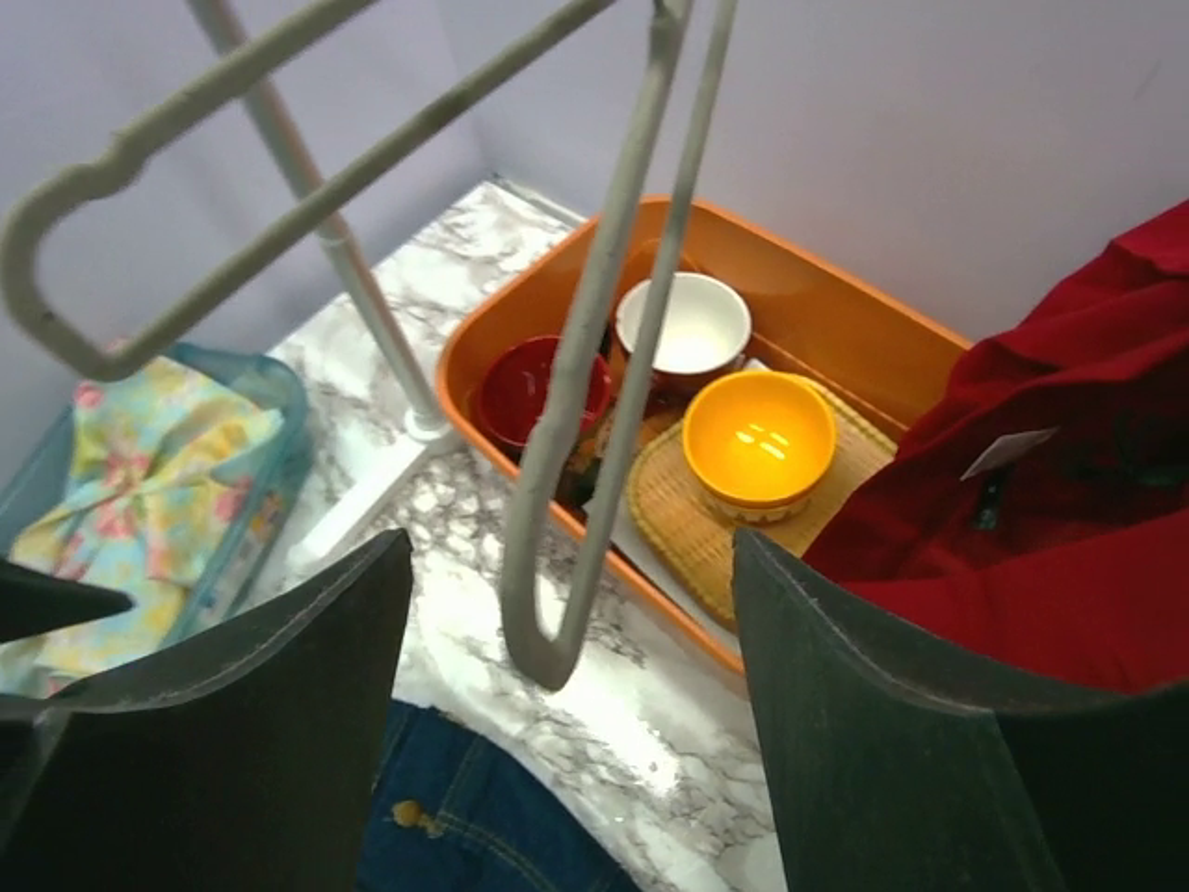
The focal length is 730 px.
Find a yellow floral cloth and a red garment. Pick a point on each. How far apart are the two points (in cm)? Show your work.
Yellow floral cloth: pixel (168, 441), depth ≈ 71.1 cm
Red garment: pixel (1071, 593), depth ≈ 18.7 cm
Difference across the image ≈ 54.9 cm
Depth difference = 71.1 - 18.7 = 52.4 cm
Distance = sqrt(difference across the image^2 + depth difference^2) = sqrt(54.9^2 + 52.4^2) = 75.9 cm
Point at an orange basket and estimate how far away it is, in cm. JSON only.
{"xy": [823, 326], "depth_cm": 58.7}
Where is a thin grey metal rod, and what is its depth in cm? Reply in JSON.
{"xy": [274, 121], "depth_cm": 42.1}
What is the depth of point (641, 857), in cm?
50.9
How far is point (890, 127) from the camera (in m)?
0.494
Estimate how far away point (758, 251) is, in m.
0.587
